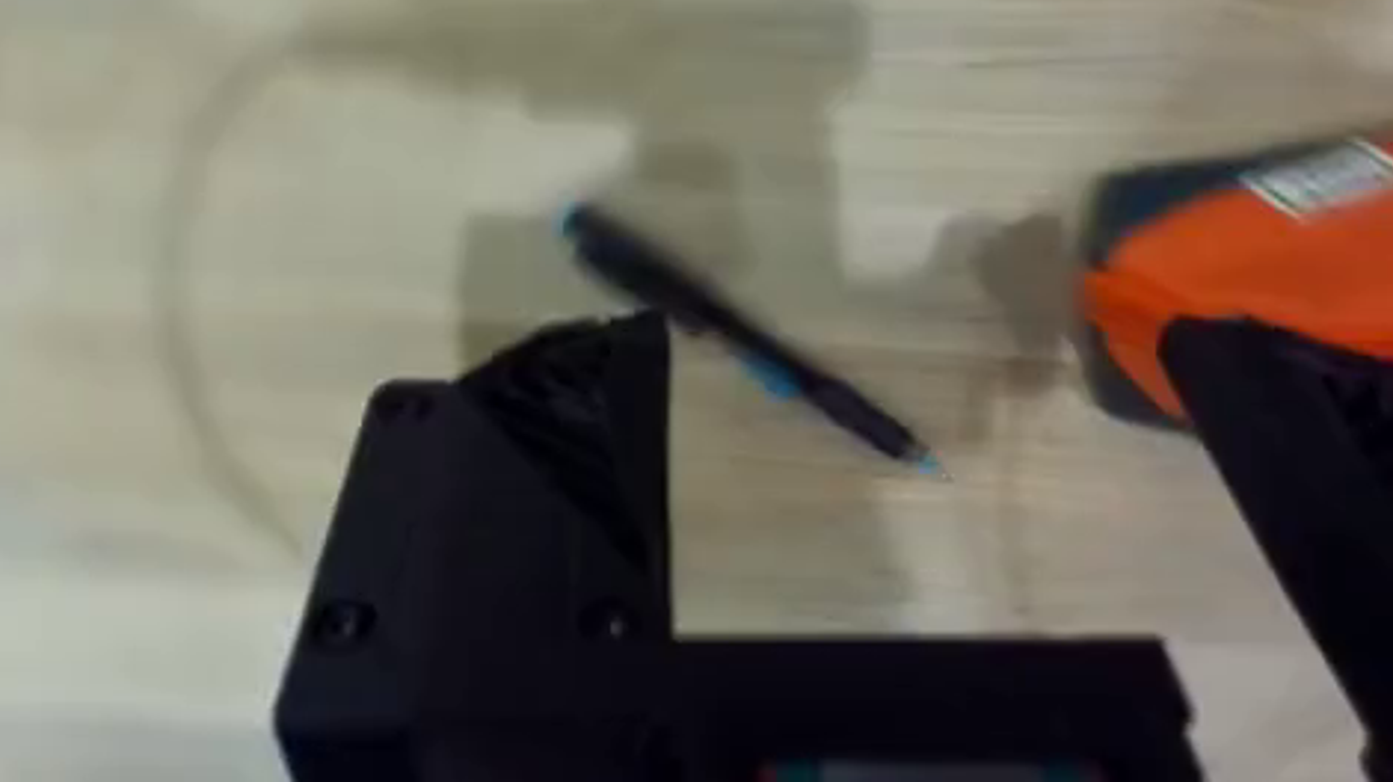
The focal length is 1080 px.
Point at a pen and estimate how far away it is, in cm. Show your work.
Pixel: (626, 262)
Edges: (563, 219), (940, 471)
Size in pixels = √((940 - 563)² + (471 - 219)²) = 453 px
Real size ≈ 14.5 cm
Depth = focal length × real size / size in pixels = 1080 × 14.5 / 453 = 34.6 cm
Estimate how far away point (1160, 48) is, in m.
0.340
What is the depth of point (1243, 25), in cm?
34.1
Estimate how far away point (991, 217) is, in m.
0.342
